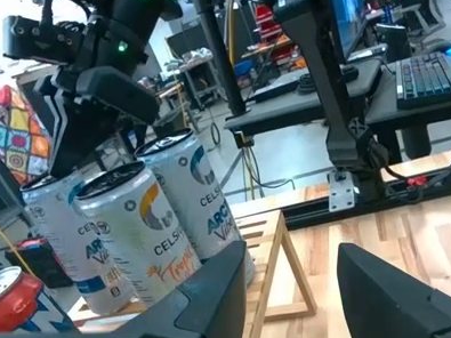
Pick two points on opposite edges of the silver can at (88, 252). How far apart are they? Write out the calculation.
Physical size ≈ 15.5 cm
Endpoints: (46, 177), (119, 308)
Size in the image = √((119 - 46)² + (308 - 177)²) = 150 px
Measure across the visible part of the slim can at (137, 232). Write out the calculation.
Physical size ≈ 5.1 cm
Endpoints: (111, 250), (171, 209)
Size in the image = √((171 - 111)² + (250 - 209)²) = 73 px
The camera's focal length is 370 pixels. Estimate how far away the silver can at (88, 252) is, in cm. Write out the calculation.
Depth = focal length · physical size / size in the image = 370 · 15.5 / 150 = 38.2 cm
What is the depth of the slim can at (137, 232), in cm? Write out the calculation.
Depth = focal length · physical size / size in the image = 370 · 5.1 / 73 = 25.8 cm
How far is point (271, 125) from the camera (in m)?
1.13
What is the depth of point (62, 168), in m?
0.35
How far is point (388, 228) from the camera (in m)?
0.64
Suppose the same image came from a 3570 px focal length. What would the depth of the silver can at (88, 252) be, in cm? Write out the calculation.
Depth = focal length · physical size / size in the image = 3570 · 15.5 / 150 = 368.9 cm
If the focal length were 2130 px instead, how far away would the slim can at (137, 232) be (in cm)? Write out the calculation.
Depth = focal length · physical size / size in the image = 2130 · 5.1 / 73 = 148.8 cm
